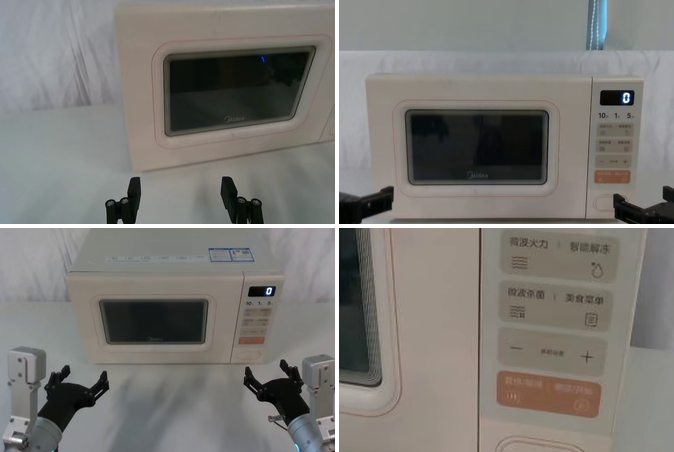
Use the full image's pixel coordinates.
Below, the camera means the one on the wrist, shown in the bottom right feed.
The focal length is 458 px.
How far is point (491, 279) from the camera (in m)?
0.24
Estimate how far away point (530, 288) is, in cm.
23.9
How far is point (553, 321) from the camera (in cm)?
24.3
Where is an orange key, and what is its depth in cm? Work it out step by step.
Position in the image: (548, 395)
Endpoints: (496, 387), (600, 401)
Size in pixels = √((600 − 496)² + (401 − 387)²) = 105 px
Real size ≈ 6.0 cm
Depth = focal length × real size ÷ size in pixels = 458 × 6.0 ÷ 105 = 26.2 cm
